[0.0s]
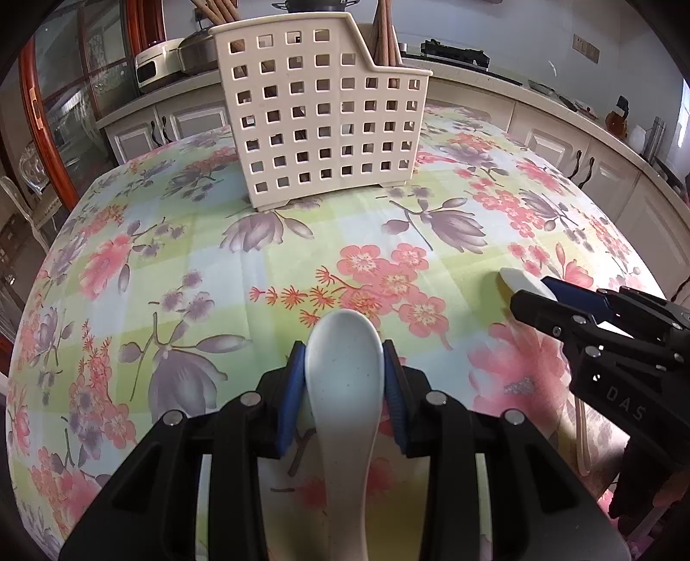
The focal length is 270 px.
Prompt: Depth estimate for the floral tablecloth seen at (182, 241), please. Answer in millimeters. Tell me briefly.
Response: 186 mm, roughly.

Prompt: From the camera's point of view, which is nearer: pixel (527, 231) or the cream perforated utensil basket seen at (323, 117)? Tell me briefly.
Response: Should be the cream perforated utensil basket seen at (323, 117).

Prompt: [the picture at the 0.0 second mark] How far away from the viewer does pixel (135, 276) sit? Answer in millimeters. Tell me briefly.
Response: The camera is 165 mm from pixel (135, 276).

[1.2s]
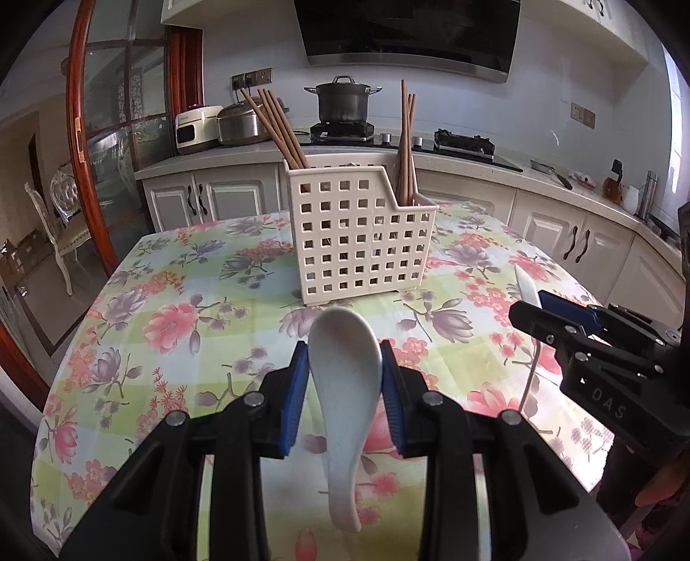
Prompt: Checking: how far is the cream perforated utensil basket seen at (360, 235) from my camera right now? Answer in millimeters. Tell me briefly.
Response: I'd estimate 252 mm.

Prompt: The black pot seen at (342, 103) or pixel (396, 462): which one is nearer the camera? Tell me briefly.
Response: Pixel (396, 462) is closer to the camera.

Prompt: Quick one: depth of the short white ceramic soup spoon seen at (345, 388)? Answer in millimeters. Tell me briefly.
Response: Roughly 109 mm.

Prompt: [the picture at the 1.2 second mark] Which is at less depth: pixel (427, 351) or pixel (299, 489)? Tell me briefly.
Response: Should be pixel (299, 489).

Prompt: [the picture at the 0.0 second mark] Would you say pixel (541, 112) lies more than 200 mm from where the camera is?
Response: Yes.

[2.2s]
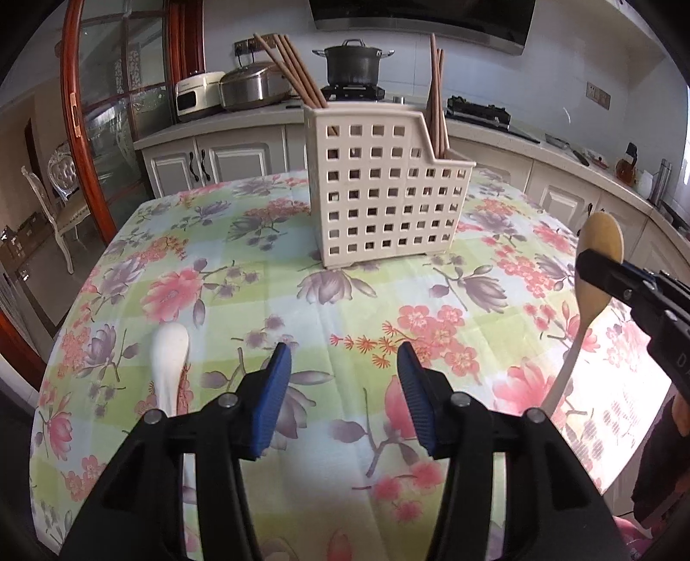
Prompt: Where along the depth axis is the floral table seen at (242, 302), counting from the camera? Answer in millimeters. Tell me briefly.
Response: 227 mm from the camera.

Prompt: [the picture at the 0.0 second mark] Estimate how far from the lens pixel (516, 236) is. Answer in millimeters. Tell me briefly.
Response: Its depth is about 191 mm.

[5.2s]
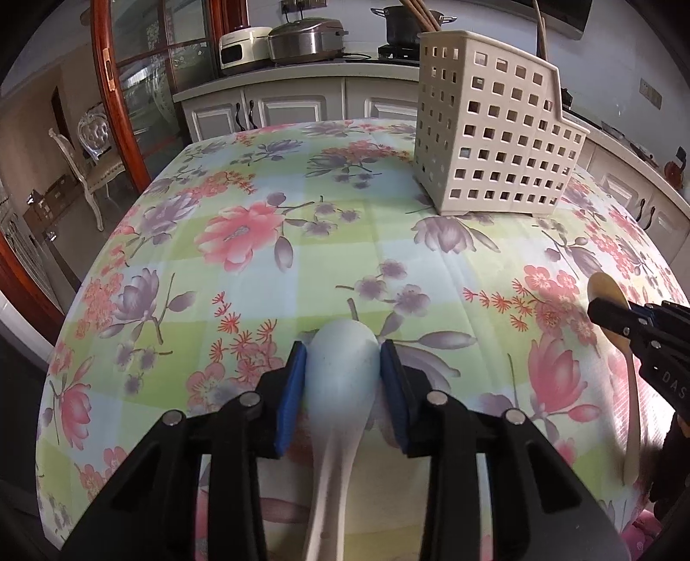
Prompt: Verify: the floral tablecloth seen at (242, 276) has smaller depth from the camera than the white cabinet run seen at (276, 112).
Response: Yes.

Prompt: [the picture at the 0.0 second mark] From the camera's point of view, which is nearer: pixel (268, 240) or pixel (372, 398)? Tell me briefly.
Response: Pixel (372, 398), I think.

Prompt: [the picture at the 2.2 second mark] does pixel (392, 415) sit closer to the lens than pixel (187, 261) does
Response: Yes.

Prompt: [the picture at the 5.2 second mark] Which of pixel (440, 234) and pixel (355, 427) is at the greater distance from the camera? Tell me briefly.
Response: Pixel (440, 234), I'd say.

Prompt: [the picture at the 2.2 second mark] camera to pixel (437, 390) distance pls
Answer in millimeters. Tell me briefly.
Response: I'd say 85 mm.

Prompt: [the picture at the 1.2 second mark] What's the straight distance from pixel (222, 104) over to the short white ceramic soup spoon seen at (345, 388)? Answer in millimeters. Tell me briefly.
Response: Close to 1681 mm.

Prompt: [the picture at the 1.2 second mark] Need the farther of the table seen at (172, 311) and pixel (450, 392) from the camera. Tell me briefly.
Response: Looks like the table seen at (172, 311).

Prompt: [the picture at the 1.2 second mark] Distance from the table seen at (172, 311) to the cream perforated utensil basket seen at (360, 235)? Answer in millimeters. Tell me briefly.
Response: Looks like 243 mm.

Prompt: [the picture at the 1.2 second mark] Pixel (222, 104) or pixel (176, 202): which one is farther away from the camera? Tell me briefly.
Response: Farther: pixel (222, 104)

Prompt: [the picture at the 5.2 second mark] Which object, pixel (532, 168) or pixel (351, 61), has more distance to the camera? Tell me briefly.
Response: The more distant is pixel (351, 61).

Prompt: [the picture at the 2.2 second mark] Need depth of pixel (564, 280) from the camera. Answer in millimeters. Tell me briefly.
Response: Depth: 255 mm.

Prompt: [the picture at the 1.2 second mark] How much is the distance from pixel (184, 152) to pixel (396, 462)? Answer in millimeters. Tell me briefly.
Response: It comes to 1401 mm.

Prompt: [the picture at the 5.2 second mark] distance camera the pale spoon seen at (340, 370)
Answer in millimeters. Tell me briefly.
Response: I'd say 110 mm.

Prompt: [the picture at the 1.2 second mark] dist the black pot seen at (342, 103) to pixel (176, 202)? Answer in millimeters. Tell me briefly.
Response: My estimate is 789 mm.

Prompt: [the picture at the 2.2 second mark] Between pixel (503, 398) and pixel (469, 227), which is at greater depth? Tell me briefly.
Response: Pixel (469, 227), I'd say.

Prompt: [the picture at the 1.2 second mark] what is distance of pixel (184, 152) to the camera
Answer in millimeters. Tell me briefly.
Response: Looks like 1006 mm.

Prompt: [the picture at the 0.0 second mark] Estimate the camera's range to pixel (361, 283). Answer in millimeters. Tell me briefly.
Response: Looks like 160 mm.

